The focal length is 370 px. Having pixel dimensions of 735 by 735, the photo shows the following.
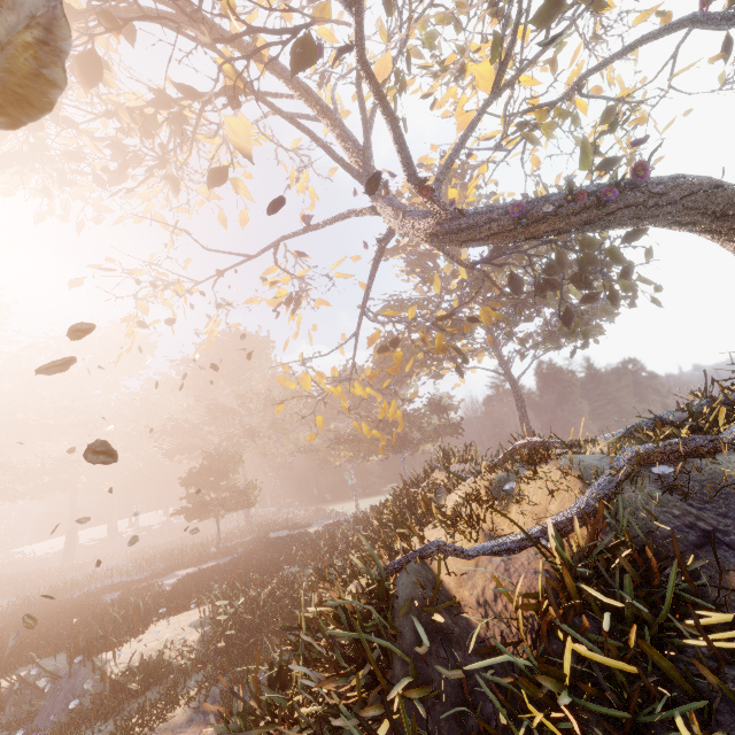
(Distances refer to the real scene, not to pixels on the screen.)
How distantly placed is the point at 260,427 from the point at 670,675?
1975 inches

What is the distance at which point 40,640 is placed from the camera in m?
17.0

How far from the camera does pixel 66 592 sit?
29.2m

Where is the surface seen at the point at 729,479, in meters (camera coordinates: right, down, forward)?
(5.16, 1.59, 5.23)

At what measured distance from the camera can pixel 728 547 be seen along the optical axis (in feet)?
15.3

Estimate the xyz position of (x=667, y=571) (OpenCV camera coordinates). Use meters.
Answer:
(3.82, 2.59, 4.68)

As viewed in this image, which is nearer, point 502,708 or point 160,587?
point 502,708

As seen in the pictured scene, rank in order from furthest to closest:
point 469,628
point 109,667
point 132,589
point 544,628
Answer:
1. point 132,589
2. point 109,667
3. point 469,628
4. point 544,628

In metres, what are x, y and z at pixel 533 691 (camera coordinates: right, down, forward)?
(1.53, 2.98, 3.38)

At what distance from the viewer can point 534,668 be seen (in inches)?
154

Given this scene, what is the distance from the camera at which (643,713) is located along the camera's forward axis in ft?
10.7

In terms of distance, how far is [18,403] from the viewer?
49312mm

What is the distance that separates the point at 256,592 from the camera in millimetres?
15539

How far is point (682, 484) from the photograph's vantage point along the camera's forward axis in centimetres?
529

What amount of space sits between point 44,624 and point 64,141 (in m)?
24.8

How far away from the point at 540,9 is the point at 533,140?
4.56 m

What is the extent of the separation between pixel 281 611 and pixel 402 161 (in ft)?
52.9

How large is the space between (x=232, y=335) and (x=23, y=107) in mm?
50541

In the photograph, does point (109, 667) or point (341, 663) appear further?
point (109, 667)

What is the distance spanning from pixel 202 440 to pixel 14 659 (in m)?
28.4

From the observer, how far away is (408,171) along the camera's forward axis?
8.72 m

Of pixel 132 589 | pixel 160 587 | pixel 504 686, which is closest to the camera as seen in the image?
pixel 504 686

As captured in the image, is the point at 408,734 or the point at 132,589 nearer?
the point at 408,734
